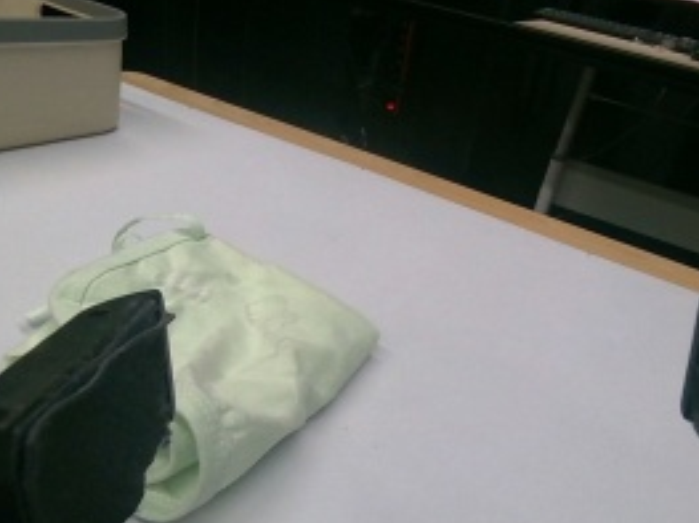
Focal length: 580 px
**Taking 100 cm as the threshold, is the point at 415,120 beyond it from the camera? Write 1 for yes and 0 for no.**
1

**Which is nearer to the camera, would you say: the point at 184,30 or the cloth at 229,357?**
The cloth at 229,357.

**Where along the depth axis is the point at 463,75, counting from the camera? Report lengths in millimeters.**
1758 mm.

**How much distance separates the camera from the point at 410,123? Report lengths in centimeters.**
213.8 cm.

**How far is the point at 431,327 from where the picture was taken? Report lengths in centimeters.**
31.1 cm.

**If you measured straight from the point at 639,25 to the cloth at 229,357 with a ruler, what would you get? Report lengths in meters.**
1.621 m.

